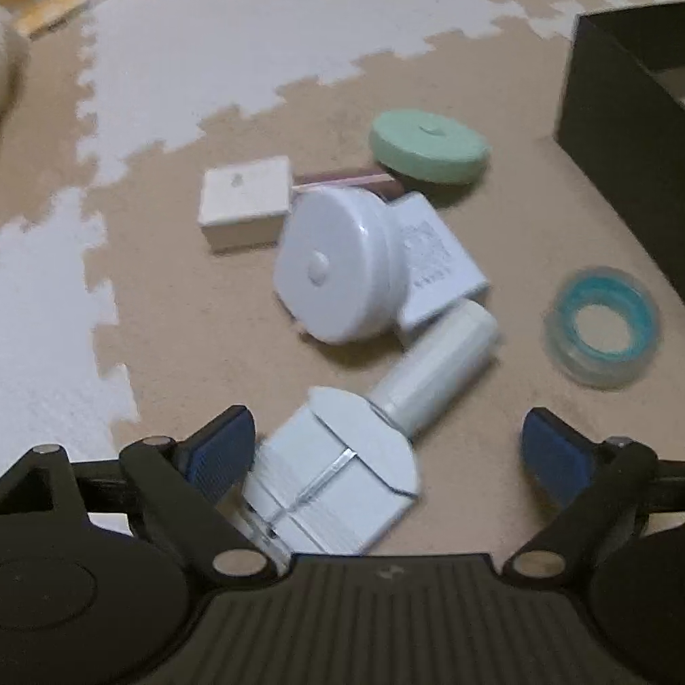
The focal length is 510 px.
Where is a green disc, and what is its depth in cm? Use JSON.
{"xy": [429, 145], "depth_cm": 19.8}
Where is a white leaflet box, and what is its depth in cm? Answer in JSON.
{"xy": [436, 260], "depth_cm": 17.6}
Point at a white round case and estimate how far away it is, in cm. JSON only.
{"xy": [334, 270], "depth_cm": 16.2}
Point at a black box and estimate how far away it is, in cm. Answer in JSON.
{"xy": [683, 208], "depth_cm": 16.3}
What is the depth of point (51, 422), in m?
0.178
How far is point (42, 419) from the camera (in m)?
0.178
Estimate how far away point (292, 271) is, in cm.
17.8
